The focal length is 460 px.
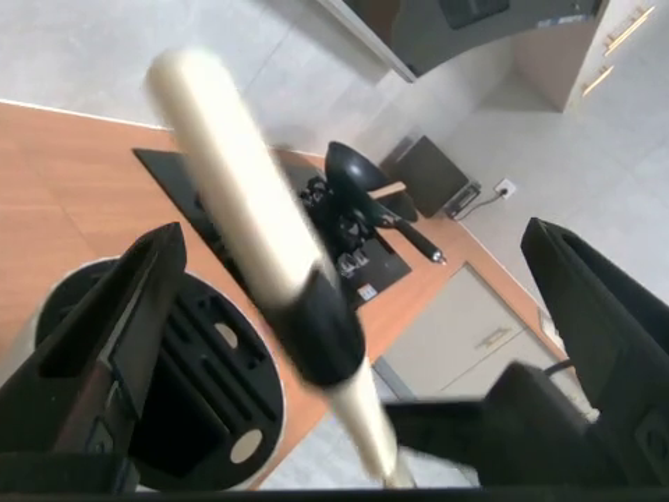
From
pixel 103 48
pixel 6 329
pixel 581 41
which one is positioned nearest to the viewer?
pixel 6 329

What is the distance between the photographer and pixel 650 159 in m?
1.87

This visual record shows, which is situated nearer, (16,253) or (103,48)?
(16,253)

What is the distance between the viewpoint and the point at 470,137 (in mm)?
2184

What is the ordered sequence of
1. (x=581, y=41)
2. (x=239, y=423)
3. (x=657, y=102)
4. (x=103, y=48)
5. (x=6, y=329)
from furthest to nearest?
(x=657, y=102), (x=581, y=41), (x=103, y=48), (x=6, y=329), (x=239, y=423)

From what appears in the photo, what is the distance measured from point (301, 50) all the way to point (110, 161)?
1.544ft

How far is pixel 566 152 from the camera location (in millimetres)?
2013

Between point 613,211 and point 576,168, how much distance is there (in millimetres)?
242

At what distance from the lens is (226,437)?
226 mm

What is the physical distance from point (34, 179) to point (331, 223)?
2.026ft

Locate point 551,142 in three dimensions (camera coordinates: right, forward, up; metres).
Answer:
(0.968, 2.038, 0.484)

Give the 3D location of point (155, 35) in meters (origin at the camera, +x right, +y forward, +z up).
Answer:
(-0.269, 0.667, 0.323)

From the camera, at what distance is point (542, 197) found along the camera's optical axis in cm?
206.6

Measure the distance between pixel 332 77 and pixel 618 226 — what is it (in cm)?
151.2

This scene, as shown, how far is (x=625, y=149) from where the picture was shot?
191.4 centimetres

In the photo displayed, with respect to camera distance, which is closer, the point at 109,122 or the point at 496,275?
the point at 109,122

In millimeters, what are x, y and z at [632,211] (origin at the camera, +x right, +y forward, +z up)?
(1253, 1916, 167)

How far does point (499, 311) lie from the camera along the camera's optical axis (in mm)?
2010

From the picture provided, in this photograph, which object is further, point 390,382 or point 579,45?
point 390,382

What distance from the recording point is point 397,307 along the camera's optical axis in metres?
1.12

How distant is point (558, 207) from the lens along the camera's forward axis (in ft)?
6.70

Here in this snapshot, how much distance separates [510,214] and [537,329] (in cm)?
55.3

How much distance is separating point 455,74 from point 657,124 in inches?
35.92
